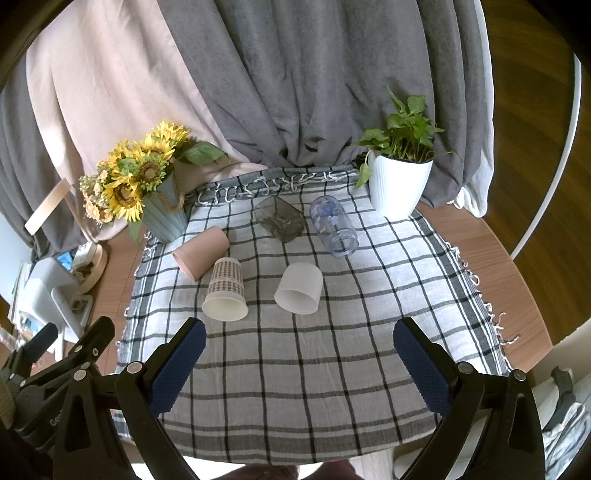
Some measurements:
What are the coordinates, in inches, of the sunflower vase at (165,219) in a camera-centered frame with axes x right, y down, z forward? [-12.4, -3.2, 18.4]
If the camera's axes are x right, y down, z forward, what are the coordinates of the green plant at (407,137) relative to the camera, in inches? [8.6, -9.2, 14.9]
